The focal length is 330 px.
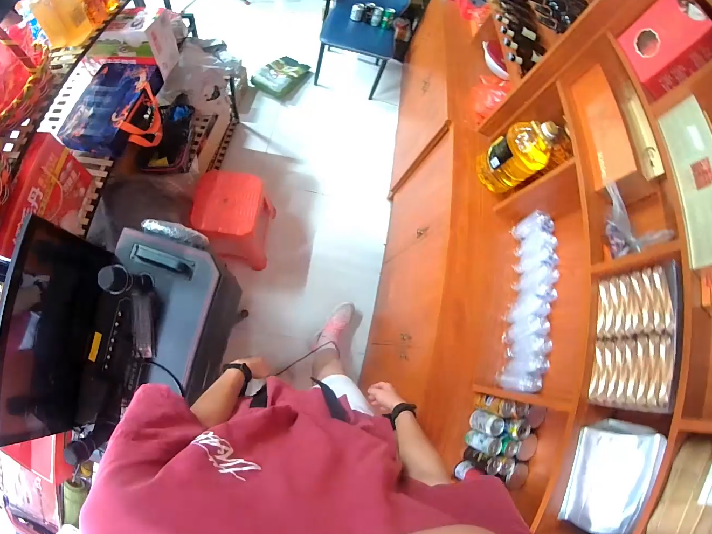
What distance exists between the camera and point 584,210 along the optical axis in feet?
2.122

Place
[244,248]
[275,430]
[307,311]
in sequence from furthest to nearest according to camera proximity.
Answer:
[307,311], [244,248], [275,430]

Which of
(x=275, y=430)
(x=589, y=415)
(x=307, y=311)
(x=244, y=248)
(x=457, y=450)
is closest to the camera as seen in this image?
(x=275, y=430)

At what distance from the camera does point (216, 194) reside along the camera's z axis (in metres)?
1.228

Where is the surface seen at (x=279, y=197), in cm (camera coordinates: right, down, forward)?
(-39.6, -36.7, 168.0)

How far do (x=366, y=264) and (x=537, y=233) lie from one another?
36.47 inches

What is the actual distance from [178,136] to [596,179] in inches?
51.98

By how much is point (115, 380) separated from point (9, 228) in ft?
1.528

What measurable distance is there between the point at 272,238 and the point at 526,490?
152.9cm

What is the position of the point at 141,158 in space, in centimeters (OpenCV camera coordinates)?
(-78.8, -42.6, 100.4)

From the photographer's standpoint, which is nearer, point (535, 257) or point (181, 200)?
point (535, 257)

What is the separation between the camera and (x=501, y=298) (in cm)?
100.7

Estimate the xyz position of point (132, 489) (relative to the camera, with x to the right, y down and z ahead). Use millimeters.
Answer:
(-173, 182, 175)

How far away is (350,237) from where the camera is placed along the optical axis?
173.0 centimetres

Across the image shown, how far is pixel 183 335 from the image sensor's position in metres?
0.613

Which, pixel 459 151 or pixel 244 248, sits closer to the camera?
pixel 459 151

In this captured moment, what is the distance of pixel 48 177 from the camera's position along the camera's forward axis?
0.559m

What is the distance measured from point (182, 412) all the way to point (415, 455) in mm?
419

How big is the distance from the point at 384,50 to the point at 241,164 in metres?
1.082

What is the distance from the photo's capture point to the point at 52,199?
0.593m

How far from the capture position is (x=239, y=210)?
1233mm

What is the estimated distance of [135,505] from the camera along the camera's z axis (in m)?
0.160

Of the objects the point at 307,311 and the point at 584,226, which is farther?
the point at 307,311
